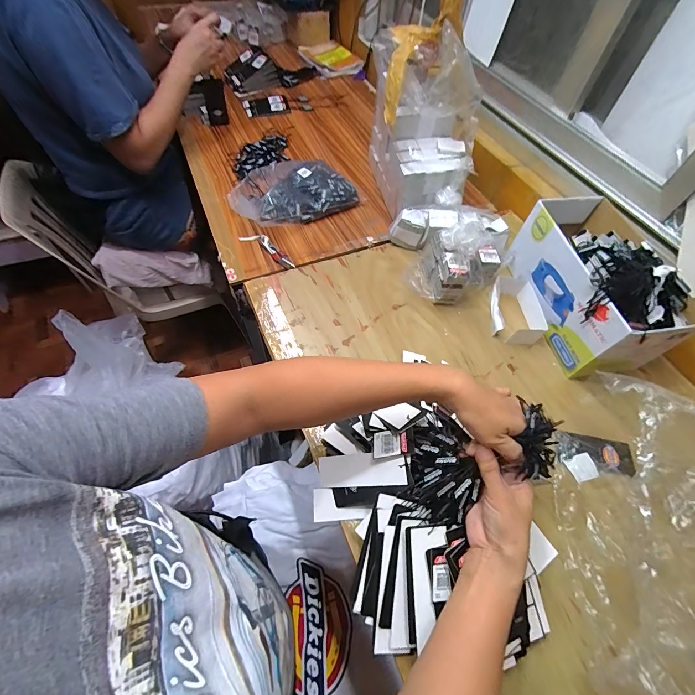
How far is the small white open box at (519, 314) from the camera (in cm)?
58.5
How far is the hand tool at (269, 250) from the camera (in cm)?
66.9
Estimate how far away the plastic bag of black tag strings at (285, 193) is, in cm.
73.6
